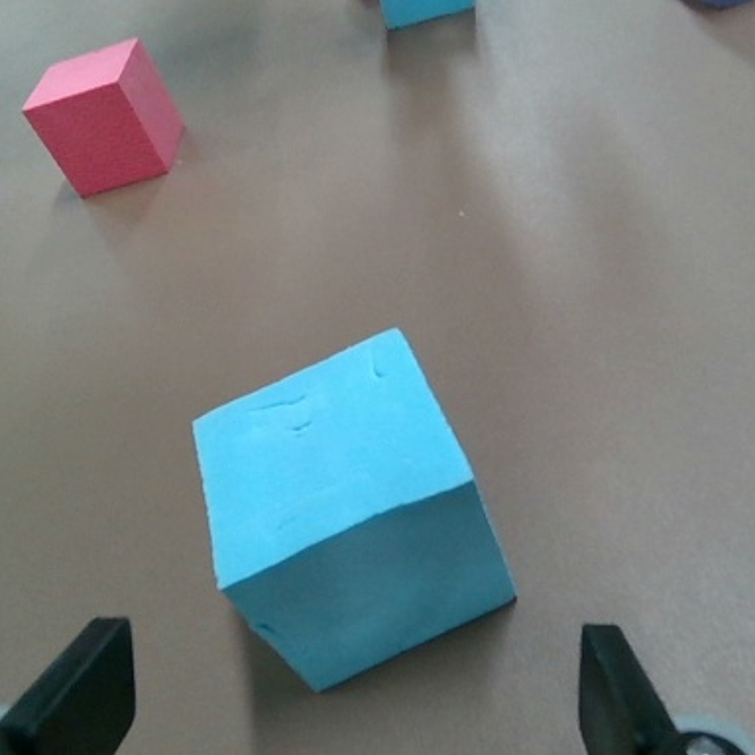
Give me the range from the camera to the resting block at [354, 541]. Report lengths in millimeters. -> About 178 mm from the camera.
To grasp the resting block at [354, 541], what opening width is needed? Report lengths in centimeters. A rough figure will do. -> That'd be about 6 cm.
